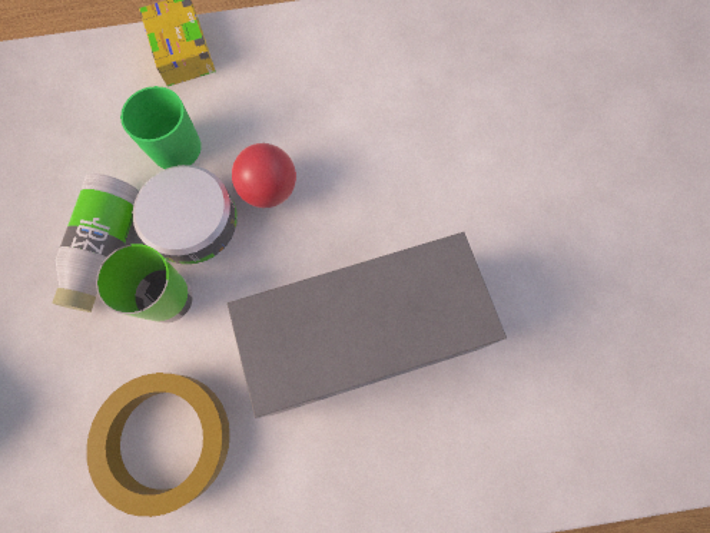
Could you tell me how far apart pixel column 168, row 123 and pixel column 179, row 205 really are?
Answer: ~4.2in
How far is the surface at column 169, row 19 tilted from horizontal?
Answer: ~0°
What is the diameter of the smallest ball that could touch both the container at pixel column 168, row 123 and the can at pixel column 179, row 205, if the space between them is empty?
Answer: ~0.5in
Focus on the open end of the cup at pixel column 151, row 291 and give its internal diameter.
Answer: ~2.0in
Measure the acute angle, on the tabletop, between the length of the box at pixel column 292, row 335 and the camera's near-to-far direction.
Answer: ~71°
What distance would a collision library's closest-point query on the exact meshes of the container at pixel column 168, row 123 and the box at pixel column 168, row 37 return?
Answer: ~1.8in
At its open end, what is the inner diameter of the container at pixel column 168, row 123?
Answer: ~2.0in
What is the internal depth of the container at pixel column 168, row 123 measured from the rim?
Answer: ~2.0in
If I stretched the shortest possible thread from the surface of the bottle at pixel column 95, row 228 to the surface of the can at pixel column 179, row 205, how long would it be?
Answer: ~0.2in
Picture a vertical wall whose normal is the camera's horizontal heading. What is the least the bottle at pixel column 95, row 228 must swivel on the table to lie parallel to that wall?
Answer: ~80°
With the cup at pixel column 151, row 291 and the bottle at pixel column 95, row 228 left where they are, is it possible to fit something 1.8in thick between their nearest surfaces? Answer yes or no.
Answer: No
